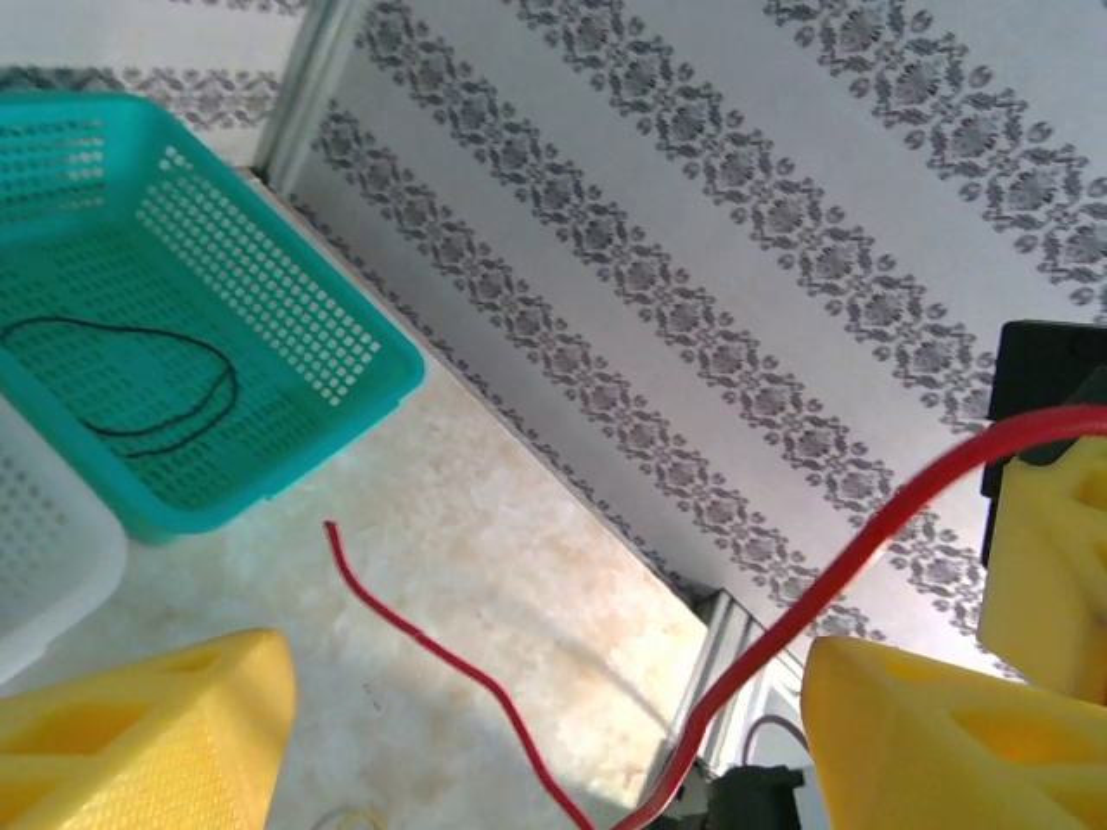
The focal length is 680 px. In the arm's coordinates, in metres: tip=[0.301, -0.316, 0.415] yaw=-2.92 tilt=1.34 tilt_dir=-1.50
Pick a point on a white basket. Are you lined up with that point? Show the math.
White basket: at (63, 543)
Where the gripper would land if lowered straight down: below the picture
Gap right in the picture ≈ -0.104 m
Gap up in the picture ≈ 0.172 m
Picture right, in the arm's axes = (cos(yaw), sin(yaw)) = (cos(-2.92), sin(-2.92)) = (-0.976, -0.220)
Picture up, in the arm's axes = (-sin(yaw), cos(yaw)) = (0.220, -0.976)
Move = gap right * picture right + gap up * picture up = -0.104 * (-0.976, -0.220) + 0.172 * (0.220, -0.976) = (0.139, -0.145) m
New position = tip + move = (0.301, -0.316) + (0.139, -0.145) = (0.440, -0.461) m
Distance to move = sqrt(0.139^2 + (-0.145)^2) = 0.201 m
Lined up (within 0.02 m)? 0.201 >= 0.02, so no
